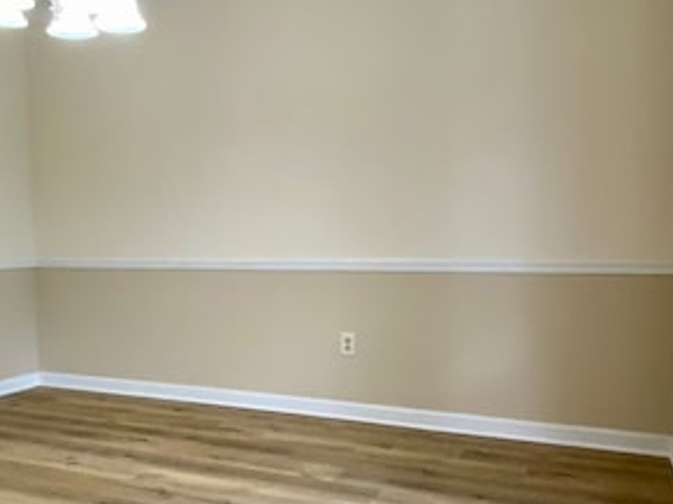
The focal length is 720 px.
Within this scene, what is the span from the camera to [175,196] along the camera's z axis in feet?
14.3

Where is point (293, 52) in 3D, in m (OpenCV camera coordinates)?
(-0.26, -1.10, 4.08)

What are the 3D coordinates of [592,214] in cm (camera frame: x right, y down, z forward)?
(116, -16, 363)

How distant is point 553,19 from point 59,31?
234 centimetres

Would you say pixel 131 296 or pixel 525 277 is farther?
pixel 131 296

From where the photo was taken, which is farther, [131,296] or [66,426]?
[131,296]

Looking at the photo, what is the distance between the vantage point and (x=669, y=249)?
3.53 meters

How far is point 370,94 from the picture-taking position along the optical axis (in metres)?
3.94

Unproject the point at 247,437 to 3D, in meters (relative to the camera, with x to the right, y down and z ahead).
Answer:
(-0.47, 0.96, 3.65)

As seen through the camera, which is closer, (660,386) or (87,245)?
(660,386)

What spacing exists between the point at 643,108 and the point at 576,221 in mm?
563

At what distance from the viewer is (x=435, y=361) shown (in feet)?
12.7

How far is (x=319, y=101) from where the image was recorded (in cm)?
403

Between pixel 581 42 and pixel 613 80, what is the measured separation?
229 mm

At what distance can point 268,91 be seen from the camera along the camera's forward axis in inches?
163

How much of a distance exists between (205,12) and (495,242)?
2.12 m

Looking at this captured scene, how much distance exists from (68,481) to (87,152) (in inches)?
92.7

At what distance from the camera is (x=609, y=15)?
3587 mm

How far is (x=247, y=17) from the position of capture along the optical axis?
4.17 m

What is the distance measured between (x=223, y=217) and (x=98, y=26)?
1973 mm

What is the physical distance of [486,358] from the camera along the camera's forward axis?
149 inches
